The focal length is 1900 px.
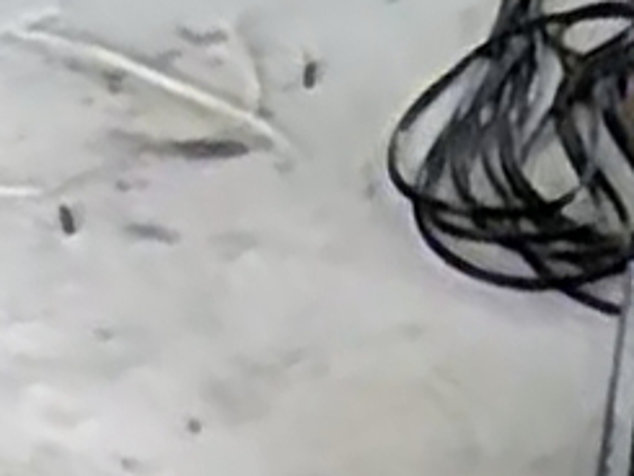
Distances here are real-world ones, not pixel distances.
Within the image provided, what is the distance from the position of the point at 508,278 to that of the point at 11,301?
0.366 meters

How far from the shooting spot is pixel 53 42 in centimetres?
161.5

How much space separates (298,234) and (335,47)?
0.351m

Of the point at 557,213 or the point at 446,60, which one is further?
the point at 446,60

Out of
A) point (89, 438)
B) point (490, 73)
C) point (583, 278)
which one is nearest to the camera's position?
point (89, 438)

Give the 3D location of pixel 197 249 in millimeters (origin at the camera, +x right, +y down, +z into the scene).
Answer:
(-89, 9, 1419)

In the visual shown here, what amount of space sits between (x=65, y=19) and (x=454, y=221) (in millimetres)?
400

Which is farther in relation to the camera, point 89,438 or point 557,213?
point 557,213

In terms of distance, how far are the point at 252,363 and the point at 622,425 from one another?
0.255 meters

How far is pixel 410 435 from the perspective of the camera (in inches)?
51.57

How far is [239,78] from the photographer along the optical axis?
160.6 cm

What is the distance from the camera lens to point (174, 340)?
133.0 centimetres

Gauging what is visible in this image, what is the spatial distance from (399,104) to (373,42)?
133mm

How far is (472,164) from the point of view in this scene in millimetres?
1544

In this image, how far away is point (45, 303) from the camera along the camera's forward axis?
1.365 m

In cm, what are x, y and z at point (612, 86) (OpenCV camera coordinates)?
(25.5, -13.0, 166.9)

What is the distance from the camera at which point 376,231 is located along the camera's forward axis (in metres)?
1.444

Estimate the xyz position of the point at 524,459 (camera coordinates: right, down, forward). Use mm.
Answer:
(144, 154, 1325)

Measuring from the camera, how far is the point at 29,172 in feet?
4.819

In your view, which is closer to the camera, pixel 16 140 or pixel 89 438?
pixel 89 438

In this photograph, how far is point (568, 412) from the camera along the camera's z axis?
52.34 inches

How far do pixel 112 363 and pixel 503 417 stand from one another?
0.275 meters

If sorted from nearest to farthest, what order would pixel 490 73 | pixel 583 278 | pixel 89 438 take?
1. pixel 89 438
2. pixel 583 278
3. pixel 490 73
